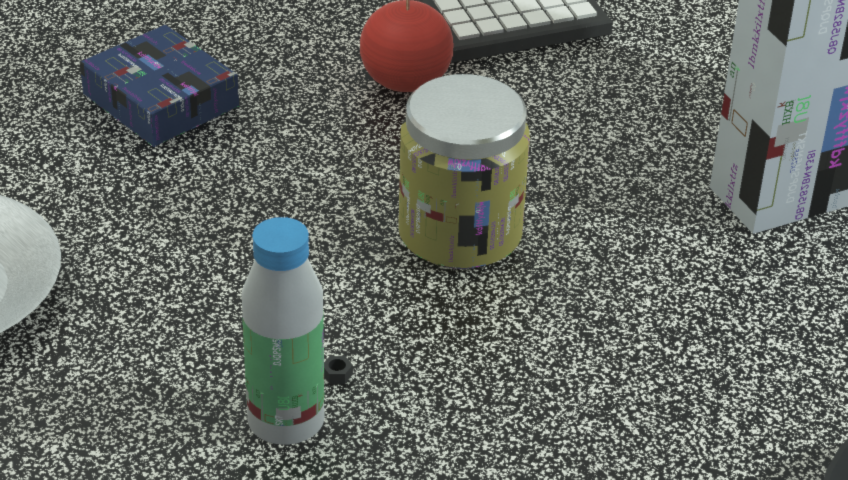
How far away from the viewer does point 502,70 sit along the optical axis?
4.482 feet

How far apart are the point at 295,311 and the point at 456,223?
185 mm

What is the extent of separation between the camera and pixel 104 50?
1.373 meters

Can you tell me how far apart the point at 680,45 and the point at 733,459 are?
432 mm

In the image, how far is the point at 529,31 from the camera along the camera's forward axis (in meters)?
1.382

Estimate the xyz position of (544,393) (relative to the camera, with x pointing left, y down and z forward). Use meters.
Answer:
(-0.072, 0.091, 1.102)

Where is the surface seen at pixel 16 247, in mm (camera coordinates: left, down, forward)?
(259, 5, 1178)

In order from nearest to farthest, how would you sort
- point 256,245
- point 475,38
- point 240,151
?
point 256,245
point 240,151
point 475,38

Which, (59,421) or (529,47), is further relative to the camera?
(529,47)

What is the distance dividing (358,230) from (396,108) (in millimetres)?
141

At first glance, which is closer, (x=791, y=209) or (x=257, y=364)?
(x=257, y=364)

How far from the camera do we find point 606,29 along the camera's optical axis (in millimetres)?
1400

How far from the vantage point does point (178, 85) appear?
1289 millimetres

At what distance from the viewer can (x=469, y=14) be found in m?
1.396

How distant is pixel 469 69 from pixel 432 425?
0.371 metres

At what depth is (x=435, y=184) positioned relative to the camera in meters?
1.144

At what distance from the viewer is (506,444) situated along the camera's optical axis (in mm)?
1069
